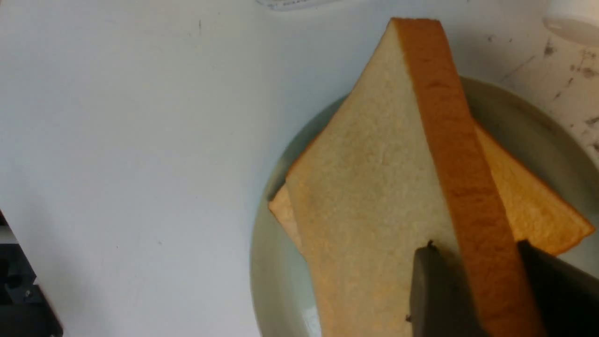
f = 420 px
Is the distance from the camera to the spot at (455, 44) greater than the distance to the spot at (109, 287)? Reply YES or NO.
NO
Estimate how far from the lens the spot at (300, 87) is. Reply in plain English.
It's about 27.7 centimeters away.
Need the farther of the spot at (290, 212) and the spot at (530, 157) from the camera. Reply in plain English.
The spot at (290, 212) sits farther back.
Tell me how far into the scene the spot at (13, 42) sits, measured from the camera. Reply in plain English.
It's 57.3 centimeters away.
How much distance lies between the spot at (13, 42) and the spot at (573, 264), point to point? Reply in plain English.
It's about 68.0 centimeters.
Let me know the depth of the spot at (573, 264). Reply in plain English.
Maybe 17.5 centimeters.
